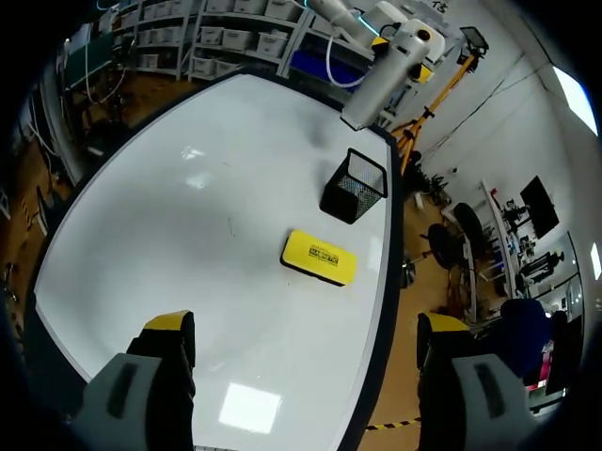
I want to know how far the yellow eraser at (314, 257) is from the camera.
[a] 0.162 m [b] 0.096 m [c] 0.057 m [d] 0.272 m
d
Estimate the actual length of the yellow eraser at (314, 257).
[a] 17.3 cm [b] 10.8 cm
b
